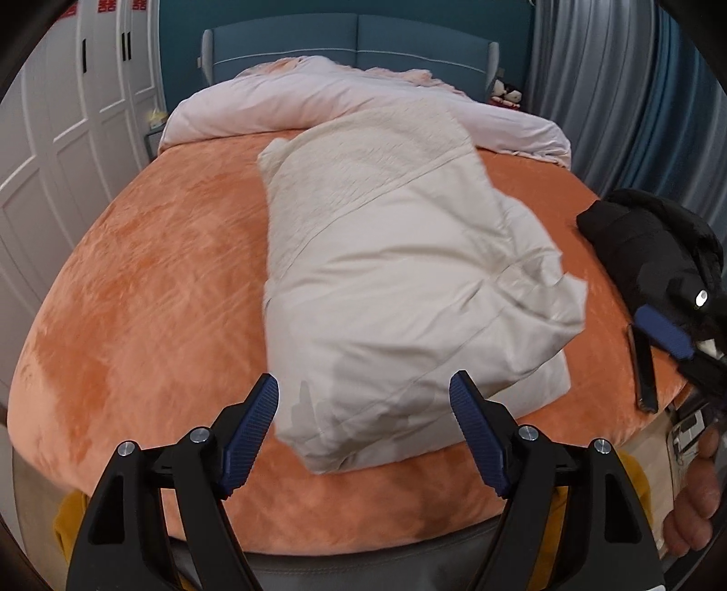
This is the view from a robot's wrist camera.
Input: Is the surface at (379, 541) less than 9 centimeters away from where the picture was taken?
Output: No.
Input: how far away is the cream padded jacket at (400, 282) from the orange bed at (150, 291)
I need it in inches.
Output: 15.2 inches.
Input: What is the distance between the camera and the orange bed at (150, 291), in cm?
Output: 33.6 centimeters.
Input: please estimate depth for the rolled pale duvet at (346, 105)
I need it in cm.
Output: 76.6 centimeters.
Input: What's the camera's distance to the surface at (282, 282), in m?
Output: 0.208 meters.
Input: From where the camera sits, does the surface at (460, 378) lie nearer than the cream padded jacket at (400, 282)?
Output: Yes.
